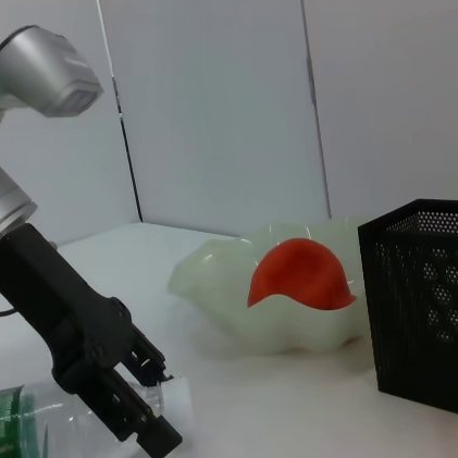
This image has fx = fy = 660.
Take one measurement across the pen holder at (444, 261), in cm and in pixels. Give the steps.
Physical span ≈ 13.0 cm
Edges: (443, 201), (443, 408)
Span in pixels = 408 - 201 = 207 px
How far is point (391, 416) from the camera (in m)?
0.394
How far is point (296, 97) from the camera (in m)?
0.713
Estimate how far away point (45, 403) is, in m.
0.377
